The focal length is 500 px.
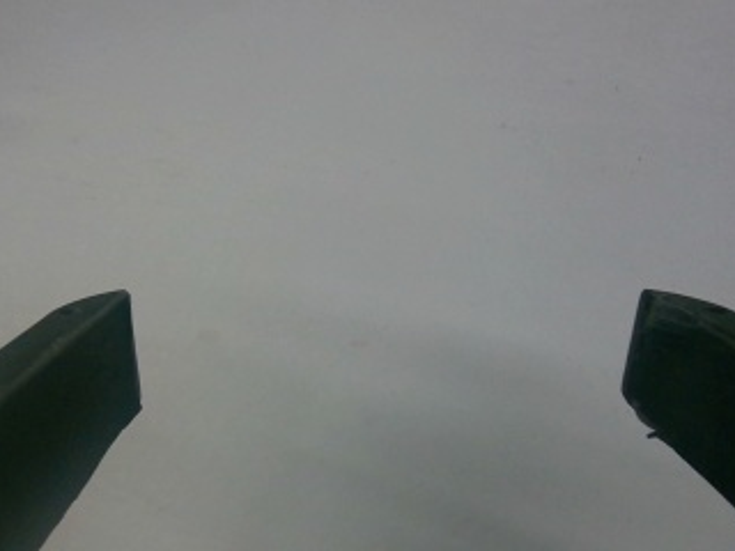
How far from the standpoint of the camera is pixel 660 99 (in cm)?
28.0

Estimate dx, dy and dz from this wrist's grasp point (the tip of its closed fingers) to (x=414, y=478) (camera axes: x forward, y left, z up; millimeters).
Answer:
(52, -14, -60)

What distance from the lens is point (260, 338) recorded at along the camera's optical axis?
19.9cm

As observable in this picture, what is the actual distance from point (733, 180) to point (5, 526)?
289 millimetres

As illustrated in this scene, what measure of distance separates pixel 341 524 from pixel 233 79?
0.27m

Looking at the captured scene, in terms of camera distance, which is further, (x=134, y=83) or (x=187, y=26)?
(x=187, y=26)

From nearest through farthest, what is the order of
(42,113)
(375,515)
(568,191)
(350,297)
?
(375,515) → (350,297) → (568,191) → (42,113)

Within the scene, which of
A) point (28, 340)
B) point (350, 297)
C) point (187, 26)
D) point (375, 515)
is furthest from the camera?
point (187, 26)

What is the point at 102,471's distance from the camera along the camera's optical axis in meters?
0.17

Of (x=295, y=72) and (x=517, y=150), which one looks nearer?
(x=517, y=150)

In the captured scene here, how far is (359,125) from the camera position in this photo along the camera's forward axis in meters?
0.28

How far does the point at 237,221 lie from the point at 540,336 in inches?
5.72

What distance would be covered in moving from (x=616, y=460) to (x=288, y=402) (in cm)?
11.1

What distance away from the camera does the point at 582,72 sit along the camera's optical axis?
299 millimetres

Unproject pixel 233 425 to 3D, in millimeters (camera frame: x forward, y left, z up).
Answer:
(177, 49, -54)

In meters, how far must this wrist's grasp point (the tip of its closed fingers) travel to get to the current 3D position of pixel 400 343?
0.09

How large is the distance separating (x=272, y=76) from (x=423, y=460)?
0.25 meters

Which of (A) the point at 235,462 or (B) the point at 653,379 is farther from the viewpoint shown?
(A) the point at 235,462

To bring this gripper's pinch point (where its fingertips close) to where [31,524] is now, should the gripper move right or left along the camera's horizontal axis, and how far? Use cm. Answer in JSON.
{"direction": "left", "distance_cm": 4.5}

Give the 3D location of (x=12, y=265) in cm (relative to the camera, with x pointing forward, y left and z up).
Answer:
(22.9, 17.2, 0.5)

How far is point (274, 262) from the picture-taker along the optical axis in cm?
22.3

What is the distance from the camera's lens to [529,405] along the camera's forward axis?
7.05 inches

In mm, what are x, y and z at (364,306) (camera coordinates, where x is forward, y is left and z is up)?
(206, 2, -13)

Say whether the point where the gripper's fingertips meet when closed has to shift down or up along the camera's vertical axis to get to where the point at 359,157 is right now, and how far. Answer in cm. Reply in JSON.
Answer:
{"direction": "up", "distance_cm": 6.9}

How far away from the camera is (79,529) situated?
0.517ft

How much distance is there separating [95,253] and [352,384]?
5.64 inches

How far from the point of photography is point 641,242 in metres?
0.22
